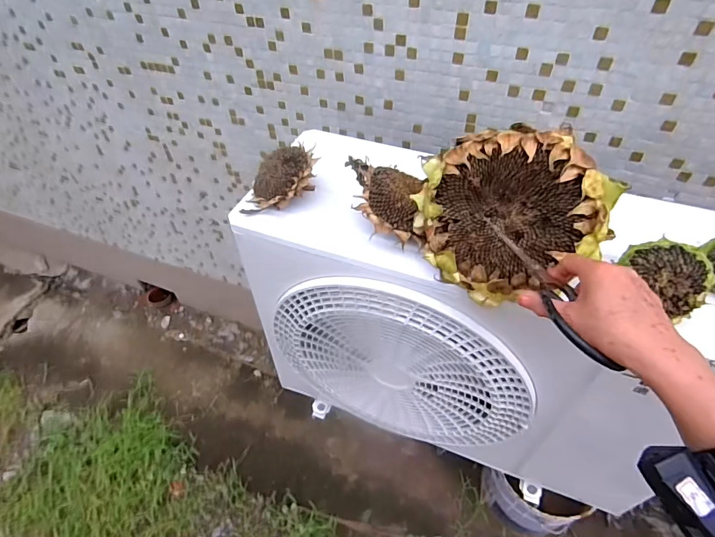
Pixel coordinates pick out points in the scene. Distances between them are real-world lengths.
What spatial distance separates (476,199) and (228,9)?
679 millimetres

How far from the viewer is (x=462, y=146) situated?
53.6 centimetres

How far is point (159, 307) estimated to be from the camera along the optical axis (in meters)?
1.897

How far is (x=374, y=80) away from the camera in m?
0.842

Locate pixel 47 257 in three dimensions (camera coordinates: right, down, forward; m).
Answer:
(-1.551, -0.056, 2.107)

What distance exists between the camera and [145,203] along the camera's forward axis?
1474 mm

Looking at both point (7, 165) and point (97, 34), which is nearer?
point (97, 34)

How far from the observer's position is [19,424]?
5.110 ft

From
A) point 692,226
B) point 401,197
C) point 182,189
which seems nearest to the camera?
point 401,197

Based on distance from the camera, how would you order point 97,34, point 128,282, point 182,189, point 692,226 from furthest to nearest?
point 128,282 > point 182,189 > point 97,34 > point 692,226

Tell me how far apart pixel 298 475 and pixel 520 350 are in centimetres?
92.6

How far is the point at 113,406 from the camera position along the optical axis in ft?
5.175

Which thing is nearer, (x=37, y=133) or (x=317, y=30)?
(x=317, y=30)

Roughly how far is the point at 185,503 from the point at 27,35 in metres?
1.428

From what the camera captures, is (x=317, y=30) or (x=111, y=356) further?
(x=111, y=356)

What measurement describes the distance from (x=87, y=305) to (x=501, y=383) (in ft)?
6.246

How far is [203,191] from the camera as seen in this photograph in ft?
4.256

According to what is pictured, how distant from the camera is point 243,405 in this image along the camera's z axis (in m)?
1.602

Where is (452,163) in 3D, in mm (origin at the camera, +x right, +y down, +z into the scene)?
(121, -133, 534)

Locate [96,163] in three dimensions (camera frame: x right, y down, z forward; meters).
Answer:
(-0.864, -0.346, 1.393)

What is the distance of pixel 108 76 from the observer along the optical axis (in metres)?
1.088

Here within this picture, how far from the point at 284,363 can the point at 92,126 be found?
0.951 meters

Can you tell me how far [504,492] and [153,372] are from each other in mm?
1351
